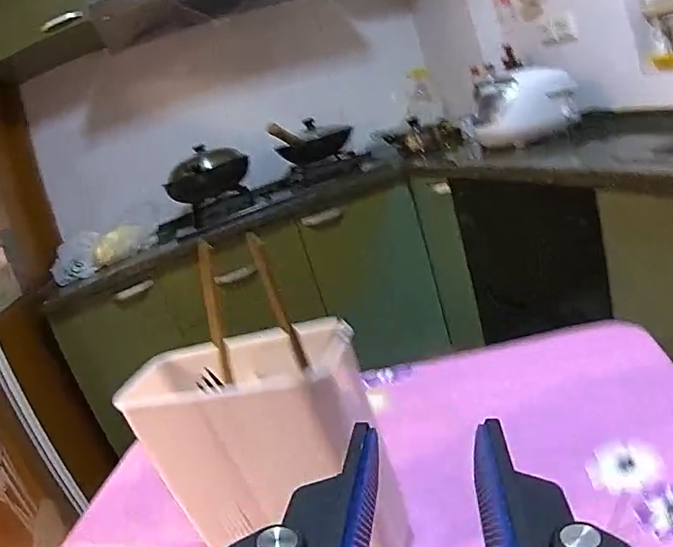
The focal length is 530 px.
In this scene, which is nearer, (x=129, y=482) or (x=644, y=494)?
(x=644, y=494)

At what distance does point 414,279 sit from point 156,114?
1221 millimetres

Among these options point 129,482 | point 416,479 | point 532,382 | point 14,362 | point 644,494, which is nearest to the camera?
point 644,494

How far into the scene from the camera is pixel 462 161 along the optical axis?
4.667ft

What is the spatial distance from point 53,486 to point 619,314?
138.9cm

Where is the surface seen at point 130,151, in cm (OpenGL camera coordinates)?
(-84.0, 49.6, -197.2)

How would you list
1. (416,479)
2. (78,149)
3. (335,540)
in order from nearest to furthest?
(335,540)
(416,479)
(78,149)

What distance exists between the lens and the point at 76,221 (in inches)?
76.73

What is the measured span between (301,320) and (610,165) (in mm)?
1118

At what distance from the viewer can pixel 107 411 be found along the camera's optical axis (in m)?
1.588

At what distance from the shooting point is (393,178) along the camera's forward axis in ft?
5.639

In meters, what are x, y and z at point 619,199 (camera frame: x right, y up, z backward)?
(0.501, 0.141, -0.838)

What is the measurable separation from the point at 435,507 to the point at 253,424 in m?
0.163

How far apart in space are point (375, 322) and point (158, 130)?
1.154 m

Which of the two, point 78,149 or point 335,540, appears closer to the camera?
point 335,540

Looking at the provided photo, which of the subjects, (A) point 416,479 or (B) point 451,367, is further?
(B) point 451,367

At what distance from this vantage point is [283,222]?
1.642m

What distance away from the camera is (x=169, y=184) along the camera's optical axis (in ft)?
5.665

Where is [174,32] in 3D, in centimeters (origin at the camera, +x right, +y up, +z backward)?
(-69.5, 98.9, -193.9)

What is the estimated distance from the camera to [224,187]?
1.755m

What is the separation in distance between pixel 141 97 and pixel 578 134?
1626 mm

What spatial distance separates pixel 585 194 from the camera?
3.050 ft

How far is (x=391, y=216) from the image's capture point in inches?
68.51
